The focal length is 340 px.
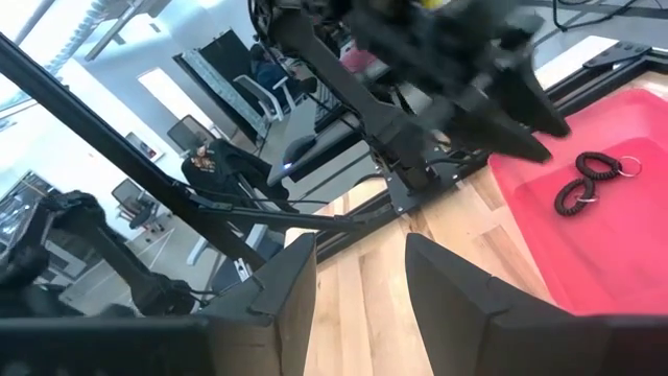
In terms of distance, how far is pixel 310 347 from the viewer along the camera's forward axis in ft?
1.73

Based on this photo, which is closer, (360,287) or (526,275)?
(526,275)

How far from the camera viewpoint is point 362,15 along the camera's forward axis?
0.30m

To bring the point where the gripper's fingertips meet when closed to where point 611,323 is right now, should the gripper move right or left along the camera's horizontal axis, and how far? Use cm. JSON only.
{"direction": "right", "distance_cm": 2.3}

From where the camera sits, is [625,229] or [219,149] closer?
[625,229]

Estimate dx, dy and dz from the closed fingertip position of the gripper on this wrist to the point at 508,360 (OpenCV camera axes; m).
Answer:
(0.019, 0.010, -0.054)

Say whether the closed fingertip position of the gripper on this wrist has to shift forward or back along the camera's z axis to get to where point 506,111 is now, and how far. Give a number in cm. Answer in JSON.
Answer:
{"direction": "forward", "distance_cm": 19.9}

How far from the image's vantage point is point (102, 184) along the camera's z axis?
15.373 feet

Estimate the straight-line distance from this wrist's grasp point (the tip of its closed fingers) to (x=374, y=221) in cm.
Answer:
52.3

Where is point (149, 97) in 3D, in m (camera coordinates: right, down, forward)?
(-2.560, -1.311, 4.756)

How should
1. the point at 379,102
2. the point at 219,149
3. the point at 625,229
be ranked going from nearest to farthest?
the point at 625,229
the point at 379,102
the point at 219,149

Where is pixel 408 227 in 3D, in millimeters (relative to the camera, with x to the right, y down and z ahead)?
(135, 64, 582)

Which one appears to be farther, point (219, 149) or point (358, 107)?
point (219, 149)

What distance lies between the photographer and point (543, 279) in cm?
38.0

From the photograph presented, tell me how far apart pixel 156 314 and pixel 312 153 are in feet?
1.79

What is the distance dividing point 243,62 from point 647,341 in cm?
550.3

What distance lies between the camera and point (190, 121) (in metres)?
4.51

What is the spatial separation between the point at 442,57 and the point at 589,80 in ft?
1.39

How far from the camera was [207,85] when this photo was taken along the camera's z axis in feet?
16.36

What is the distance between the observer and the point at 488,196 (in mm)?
516

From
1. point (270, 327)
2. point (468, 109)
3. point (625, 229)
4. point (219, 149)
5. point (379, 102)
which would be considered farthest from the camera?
point (219, 149)

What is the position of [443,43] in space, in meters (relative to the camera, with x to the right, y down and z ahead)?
(0.093, -0.121, 0.277)

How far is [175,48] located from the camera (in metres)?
4.81

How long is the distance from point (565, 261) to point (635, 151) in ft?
0.58

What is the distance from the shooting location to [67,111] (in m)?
0.50

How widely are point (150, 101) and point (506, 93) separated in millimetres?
5354

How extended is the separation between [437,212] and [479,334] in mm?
521
